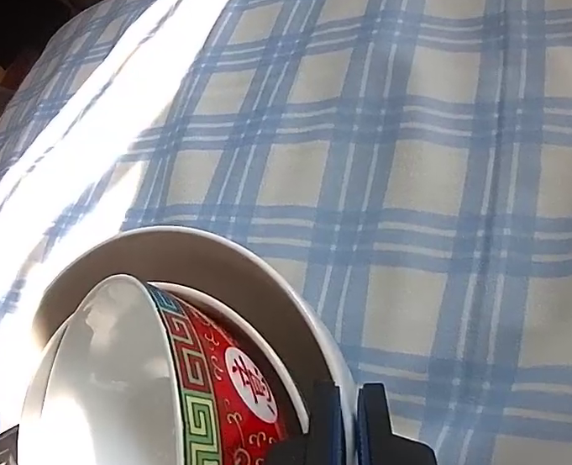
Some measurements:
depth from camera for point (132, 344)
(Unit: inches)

5.6 inches from the camera.

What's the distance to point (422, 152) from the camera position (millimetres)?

Around 186 millimetres.

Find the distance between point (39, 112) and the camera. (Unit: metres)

The camera is 0.394 metres from point (39, 112).

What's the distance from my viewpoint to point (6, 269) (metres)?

Depth: 0.310 metres.

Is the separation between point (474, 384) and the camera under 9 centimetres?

Nope.

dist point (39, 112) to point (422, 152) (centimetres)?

Approximately 33.9 centimetres.

